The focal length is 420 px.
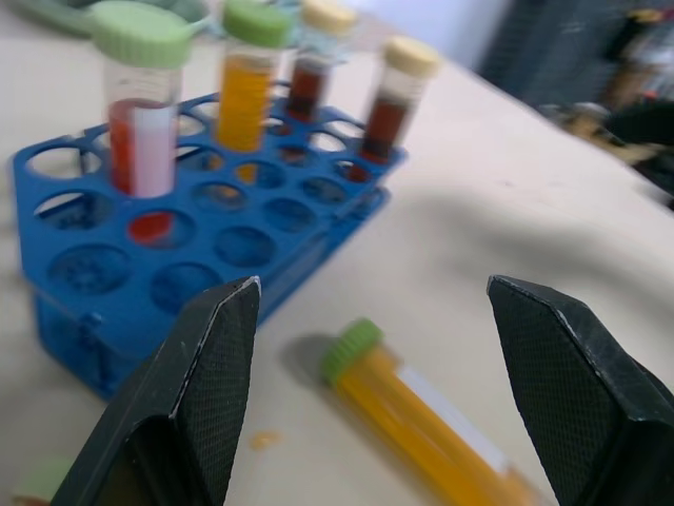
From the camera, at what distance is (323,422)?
0.592ft

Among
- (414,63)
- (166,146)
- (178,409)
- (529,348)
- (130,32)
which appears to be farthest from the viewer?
(414,63)

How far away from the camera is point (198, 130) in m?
0.248

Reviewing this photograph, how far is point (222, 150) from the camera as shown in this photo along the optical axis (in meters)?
0.238

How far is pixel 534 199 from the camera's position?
0.412 metres

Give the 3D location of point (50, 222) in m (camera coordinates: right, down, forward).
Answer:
(-0.126, -0.015, 0.181)

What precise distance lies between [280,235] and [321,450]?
9.6 cm

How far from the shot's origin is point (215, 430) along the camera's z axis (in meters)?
0.069

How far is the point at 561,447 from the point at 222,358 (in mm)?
62

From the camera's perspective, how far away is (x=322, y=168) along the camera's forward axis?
10.05 inches

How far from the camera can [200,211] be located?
0.638 feet

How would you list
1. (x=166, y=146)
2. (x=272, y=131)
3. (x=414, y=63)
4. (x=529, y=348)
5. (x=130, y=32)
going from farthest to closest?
(x=272, y=131)
(x=414, y=63)
(x=166, y=146)
(x=130, y=32)
(x=529, y=348)

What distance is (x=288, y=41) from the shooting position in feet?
0.687

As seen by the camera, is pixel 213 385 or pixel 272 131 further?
pixel 272 131

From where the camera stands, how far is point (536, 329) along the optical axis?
3.17 inches

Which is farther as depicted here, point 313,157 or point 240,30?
point 313,157

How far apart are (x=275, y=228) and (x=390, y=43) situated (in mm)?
128

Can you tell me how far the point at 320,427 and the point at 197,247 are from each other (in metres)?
0.093

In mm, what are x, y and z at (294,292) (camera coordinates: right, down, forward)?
(-24, 20, 230)

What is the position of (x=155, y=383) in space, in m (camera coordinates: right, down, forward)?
(-0.027, 0.019, 0.061)

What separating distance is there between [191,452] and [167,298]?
0.114 meters

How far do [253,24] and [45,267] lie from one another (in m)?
0.137

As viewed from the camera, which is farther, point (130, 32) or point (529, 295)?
point (130, 32)
